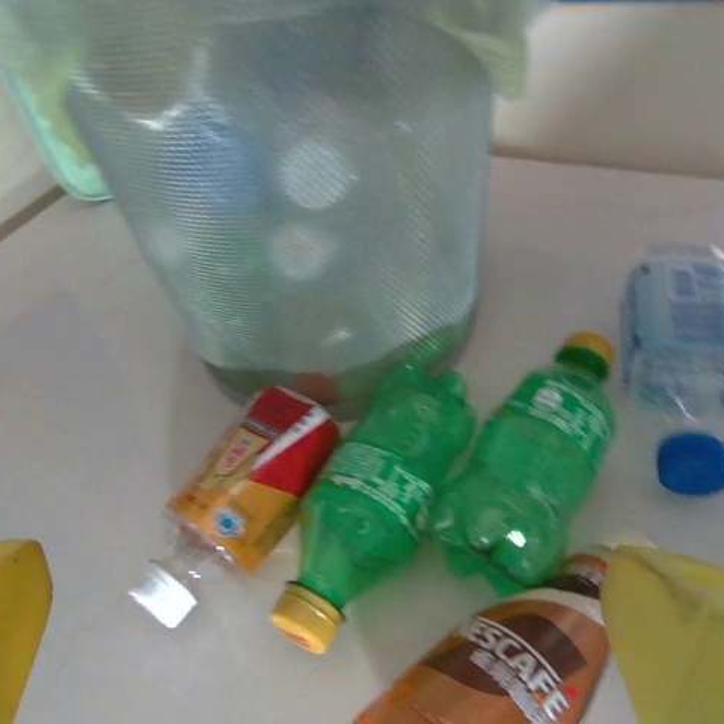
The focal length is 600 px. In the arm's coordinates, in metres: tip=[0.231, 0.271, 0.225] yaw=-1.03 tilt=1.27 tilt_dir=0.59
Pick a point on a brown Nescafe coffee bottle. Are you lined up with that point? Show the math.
Brown Nescafe coffee bottle: pixel (524, 662)
Where the gripper would land if lowered straight down: below the picture
Error right in the picture: about 0.051 m
Error up in the picture: about 0.036 m
Picture right, in the arm's axes = (cos(yaw), sin(yaw)) = (cos(-1.03), sin(-1.03)) = (0.515, -0.857)
Picture up, in the arm's axes = (-sin(yaw), cos(yaw)) = (0.857, 0.515)
Move = error right * picture right + error up * picture up = 0.051 * (0.515, -0.857) + 0.036 * (0.857, 0.515) = (0.057, -0.025) m
New position = tip + move = (0.231, 0.271) + (0.057, -0.025) = (0.288, 0.246) m
Length of the move = sqrt(0.057^2 + (-0.025)^2) = 0.062 m
Lined up (within 0.02 m)? 0.062 >= 0.02, so no
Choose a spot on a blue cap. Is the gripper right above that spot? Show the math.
Blue cap: pixel (694, 466)
Where the gripper would land if lowered straight down: below the picture
Error right in the picture: about 0.156 m
Error up in the picture: about 0.128 m
Picture right, in the arm's axes = (cos(yaw), sin(yaw)) = (cos(-1.03), sin(-1.03)) = (0.515, -0.857)
Picture up, in the arm's axes = (-sin(yaw), cos(yaw)) = (0.857, 0.515)
Move = error right * picture right + error up * picture up = 0.156 * (0.515, -0.857) + 0.128 * (0.857, 0.515) = (0.190, -0.068) m
New position = tip + move = (0.231, 0.271) + (0.190, -0.068) = (0.421, 0.203) m
Length of the move = sqrt(0.190^2 + (-0.068)^2) = 0.202 m
Lined up (within 0.02 m)? 0.202 >= 0.02, so no
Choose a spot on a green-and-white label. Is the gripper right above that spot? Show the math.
Green-and-white label: pixel (367, 468)
Where the gripper would land if lowered straight down: below the picture
Error right in the picture: about -0.002 m
Error up in the picture: about 0.127 m
Picture right, in the arm's axes = (cos(yaw), sin(yaw)) = (cos(-1.03), sin(-1.03)) = (0.515, -0.857)
Picture up, in the arm's axes = (-sin(yaw), cos(yaw)) = (0.857, 0.515)
Move = error right * picture right + error up * picture up = -0.002 * (0.515, -0.857) + 0.127 * (0.857, 0.515) = (0.108, 0.067) m
New position = tip + move = (0.231, 0.271) + (0.108, 0.067) = (0.339, 0.338) m
Length of the move = sqrt(0.108^2 + 0.067^2) = 0.127 m
Lined up (within 0.02 m)? 0.127 >= 0.02, so no
